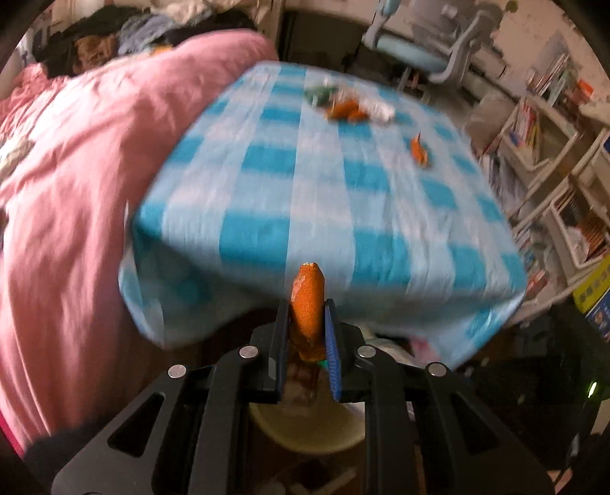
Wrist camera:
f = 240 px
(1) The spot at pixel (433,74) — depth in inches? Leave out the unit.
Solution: 22.7
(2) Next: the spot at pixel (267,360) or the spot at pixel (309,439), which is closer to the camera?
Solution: spot at pixel (267,360)
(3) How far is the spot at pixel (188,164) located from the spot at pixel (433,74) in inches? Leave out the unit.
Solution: 34.5
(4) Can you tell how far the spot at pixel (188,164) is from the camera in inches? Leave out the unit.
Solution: 8.5
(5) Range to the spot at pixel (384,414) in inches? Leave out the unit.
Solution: 1.9
